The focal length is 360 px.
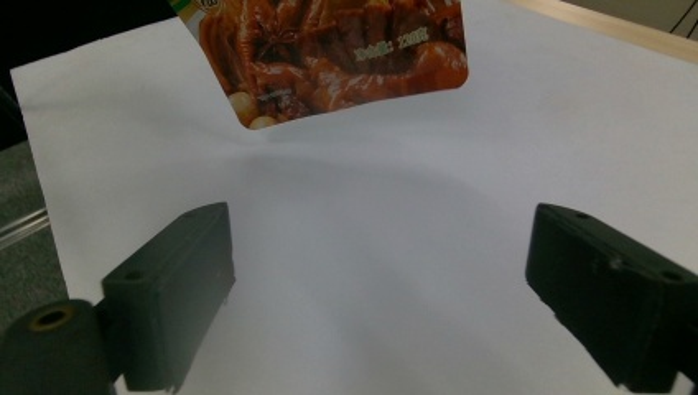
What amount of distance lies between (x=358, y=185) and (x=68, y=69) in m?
0.362

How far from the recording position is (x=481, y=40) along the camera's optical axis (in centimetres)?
36.3

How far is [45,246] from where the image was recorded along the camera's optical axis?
3.733 ft

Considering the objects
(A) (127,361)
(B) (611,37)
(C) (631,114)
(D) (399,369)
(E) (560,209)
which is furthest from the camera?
(B) (611,37)

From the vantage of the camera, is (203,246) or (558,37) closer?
(203,246)

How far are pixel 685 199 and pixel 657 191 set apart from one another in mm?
14

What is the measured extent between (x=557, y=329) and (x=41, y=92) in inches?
18.77

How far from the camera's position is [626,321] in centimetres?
6.8

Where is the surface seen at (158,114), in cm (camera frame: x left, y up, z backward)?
(16.8, 7.3, -31.6)

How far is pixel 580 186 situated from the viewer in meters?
0.231

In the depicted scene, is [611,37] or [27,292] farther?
[27,292]

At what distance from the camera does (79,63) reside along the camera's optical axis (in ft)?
1.280

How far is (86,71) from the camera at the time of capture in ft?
1.240

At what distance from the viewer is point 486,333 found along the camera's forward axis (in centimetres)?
17.5

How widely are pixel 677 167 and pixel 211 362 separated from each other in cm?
31.1

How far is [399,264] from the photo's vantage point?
0.203 m

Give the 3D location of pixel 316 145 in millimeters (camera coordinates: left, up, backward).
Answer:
(24, 39, -274)

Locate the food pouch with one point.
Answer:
(330, 56)
